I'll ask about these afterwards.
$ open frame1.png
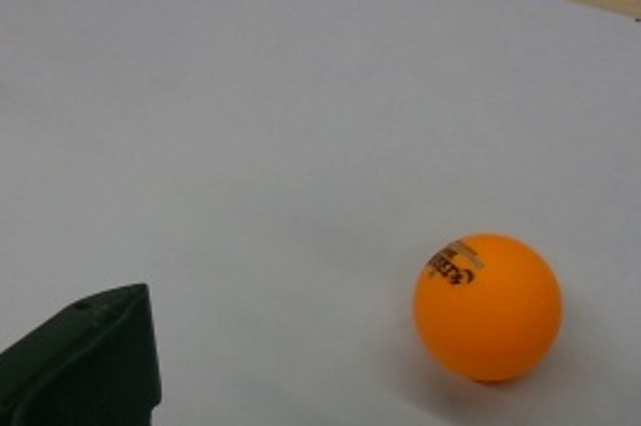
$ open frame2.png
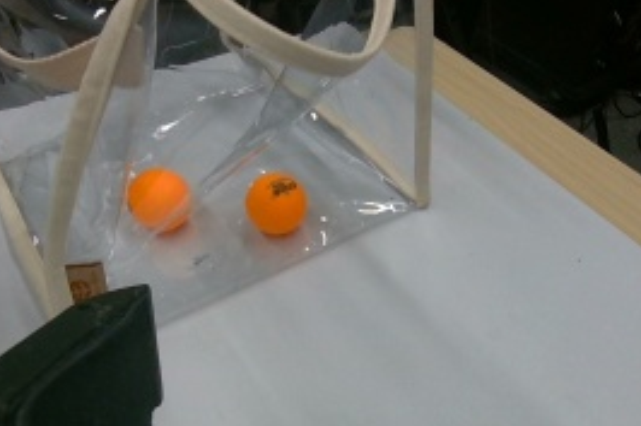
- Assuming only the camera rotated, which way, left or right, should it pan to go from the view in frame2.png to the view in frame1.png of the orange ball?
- left
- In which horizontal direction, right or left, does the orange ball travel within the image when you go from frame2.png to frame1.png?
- right
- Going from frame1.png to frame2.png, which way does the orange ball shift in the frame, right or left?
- left
